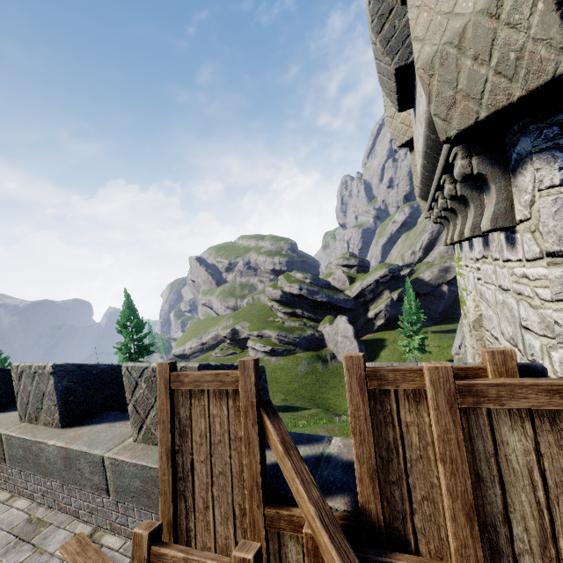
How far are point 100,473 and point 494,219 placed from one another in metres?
5.27

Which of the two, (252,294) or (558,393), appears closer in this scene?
(558,393)

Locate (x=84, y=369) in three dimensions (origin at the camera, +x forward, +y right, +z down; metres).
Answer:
(4.82, -3.38, 1.52)

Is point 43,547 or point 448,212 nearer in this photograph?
point 43,547

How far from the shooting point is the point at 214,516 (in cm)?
252

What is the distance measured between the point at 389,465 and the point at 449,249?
6847 cm

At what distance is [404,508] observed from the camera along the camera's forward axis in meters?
2.00

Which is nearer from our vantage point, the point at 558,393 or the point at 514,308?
the point at 558,393

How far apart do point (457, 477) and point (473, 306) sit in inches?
140

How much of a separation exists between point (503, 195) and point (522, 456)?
2.06 m

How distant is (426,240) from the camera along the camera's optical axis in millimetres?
70000

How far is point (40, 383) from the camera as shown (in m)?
4.59

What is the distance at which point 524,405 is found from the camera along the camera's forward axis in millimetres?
1656

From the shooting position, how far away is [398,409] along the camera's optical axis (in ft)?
6.88

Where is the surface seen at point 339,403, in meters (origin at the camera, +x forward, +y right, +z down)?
(38.81, 8.07, 16.80)

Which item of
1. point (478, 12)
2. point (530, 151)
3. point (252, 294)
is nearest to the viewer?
point (478, 12)

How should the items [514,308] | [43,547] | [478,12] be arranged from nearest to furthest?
[478,12]
[514,308]
[43,547]

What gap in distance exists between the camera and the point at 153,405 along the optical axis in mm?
3506

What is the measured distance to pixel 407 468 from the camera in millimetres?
2021

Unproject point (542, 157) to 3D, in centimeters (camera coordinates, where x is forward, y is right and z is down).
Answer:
(212, 196, -94)

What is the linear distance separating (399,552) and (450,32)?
3.74m

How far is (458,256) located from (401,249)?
259ft

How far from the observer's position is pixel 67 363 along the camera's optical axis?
15.2 ft
